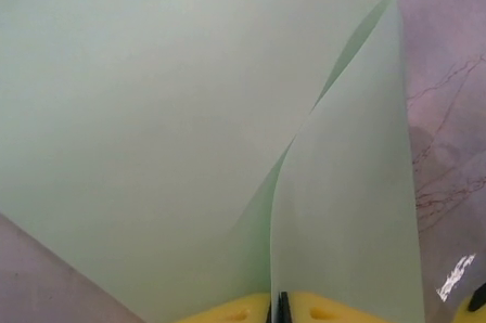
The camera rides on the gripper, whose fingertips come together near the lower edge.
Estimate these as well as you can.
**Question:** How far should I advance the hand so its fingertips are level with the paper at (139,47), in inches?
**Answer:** That'd be 0.6in.

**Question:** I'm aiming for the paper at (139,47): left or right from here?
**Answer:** Pretty sure it's left.

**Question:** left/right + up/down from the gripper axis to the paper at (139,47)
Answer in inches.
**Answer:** It's 1.0in to the left and 2.1in up in the gripper's frame.

